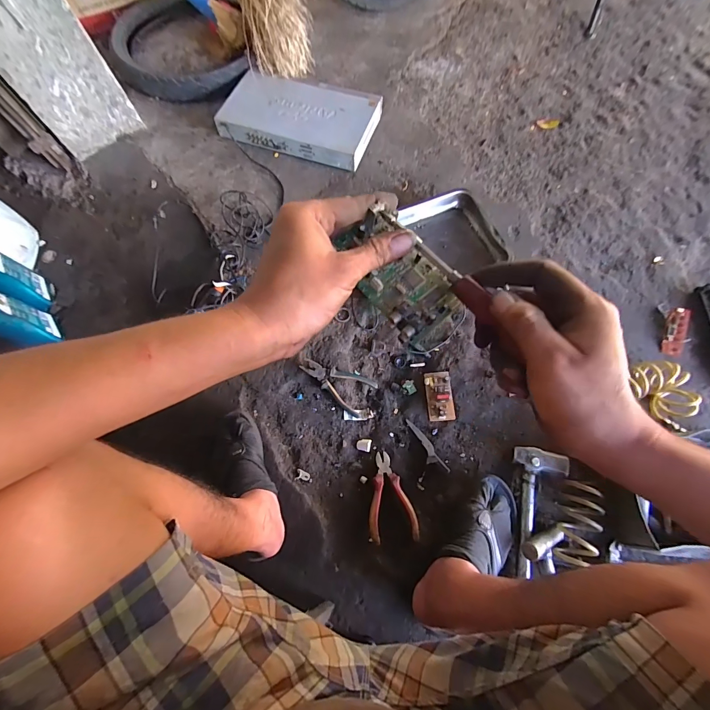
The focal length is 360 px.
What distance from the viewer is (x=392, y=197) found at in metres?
0.31

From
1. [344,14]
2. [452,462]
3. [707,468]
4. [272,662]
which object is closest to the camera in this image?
[707,468]

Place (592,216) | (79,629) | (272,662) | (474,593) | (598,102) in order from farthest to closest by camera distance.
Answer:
(598,102) → (592,216) → (474,593) → (272,662) → (79,629)

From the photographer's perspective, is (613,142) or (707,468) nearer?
(707,468)

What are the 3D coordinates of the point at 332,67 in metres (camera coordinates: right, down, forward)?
(-0.070, -0.938, 1.162)

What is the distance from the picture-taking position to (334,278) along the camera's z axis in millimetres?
252

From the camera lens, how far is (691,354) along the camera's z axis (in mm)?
806

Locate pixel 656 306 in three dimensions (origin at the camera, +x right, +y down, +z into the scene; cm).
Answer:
(72.9, -11.6, 84.4)

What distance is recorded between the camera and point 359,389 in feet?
2.67

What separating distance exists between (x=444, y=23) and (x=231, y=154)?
0.90m

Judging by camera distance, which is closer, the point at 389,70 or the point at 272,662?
the point at 272,662

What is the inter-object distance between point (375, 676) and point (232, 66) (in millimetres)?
1474

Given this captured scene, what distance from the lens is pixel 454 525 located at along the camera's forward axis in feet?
2.30

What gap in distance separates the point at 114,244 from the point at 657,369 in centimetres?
131.1

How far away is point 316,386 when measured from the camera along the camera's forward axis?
80.7cm

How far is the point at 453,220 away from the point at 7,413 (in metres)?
0.96

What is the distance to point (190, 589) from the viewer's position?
291mm

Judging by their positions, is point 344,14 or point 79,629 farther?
point 344,14

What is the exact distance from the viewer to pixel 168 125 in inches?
41.97

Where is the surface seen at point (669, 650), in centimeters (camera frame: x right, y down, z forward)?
(22.9, 21.4, 25.5)

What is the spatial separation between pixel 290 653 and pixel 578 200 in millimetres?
1166

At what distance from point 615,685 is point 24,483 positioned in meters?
0.44

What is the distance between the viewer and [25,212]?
99.4 cm
